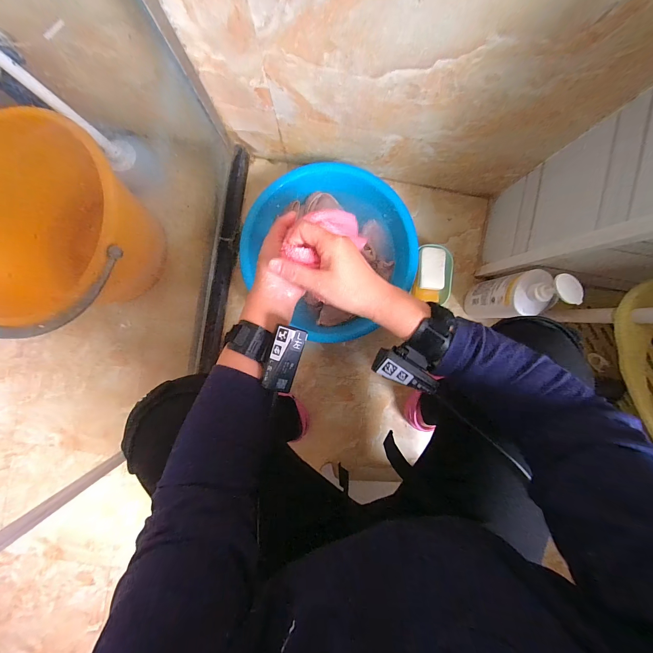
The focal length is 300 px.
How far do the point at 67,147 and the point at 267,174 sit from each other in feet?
1.35

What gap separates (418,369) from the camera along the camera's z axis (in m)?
0.32

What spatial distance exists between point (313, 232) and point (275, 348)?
123 mm

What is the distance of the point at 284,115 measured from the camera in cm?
58.2

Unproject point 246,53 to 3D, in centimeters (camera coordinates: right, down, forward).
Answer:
(-12.0, -40.9, 45.0)

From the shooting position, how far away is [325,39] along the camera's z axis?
410 mm

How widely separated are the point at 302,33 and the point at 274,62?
72mm

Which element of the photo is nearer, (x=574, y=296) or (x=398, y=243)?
(x=574, y=296)

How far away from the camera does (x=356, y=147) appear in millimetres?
650

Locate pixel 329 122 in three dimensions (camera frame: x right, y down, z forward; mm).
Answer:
(6, -395, 583)

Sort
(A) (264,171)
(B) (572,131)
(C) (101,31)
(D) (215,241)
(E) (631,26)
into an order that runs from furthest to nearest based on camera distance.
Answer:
(A) (264,171) > (D) (215,241) > (B) (572,131) > (C) (101,31) > (E) (631,26)

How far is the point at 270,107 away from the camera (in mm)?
566

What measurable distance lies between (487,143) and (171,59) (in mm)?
550

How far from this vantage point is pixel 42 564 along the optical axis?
0.79 m

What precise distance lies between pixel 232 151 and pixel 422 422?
30.59 inches

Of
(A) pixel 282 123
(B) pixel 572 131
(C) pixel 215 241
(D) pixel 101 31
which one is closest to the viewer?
(D) pixel 101 31

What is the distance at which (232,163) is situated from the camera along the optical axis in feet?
2.32

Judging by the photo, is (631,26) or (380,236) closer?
(631,26)

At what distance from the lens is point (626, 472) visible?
22.0 cm

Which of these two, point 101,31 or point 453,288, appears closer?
point 101,31

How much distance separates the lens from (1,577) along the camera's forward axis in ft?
2.56

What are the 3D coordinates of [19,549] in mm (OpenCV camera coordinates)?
(-788, 574, 772)

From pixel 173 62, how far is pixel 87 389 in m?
0.74
